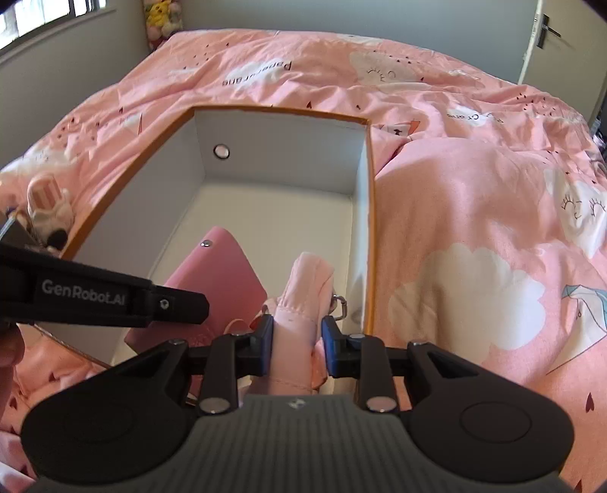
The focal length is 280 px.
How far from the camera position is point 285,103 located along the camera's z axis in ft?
1.553

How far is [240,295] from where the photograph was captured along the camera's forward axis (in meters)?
0.193

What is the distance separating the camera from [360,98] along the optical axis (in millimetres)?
493

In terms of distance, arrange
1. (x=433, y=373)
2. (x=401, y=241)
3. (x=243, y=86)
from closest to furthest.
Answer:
(x=433, y=373) → (x=401, y=241) → (x=243, y=86)

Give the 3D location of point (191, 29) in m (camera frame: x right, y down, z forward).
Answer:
(-0.767, -1.628, 1.448)

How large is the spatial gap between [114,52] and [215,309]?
201.6 centimetres

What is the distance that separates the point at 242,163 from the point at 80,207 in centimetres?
27.5

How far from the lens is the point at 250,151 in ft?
1.124

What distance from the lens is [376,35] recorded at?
134.0 cm

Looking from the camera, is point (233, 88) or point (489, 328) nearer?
point (489, 328)

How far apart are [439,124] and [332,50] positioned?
349 millimetres

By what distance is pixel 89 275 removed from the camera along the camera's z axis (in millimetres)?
75

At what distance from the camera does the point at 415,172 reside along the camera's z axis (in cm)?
29.9

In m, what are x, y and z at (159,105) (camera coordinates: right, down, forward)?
(-0.302, -0.326, 0.501)

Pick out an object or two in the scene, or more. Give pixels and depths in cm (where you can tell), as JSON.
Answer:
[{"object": "pink printed duvet", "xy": [474, 212], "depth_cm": 23.1}, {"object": "pink fabric pouch", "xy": [304, 296], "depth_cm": 14.1}, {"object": "plush toy", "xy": [46, 205]}]

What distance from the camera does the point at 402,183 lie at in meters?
0.300

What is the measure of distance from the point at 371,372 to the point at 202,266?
0.438 feet

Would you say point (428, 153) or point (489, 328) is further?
point (428, 153)
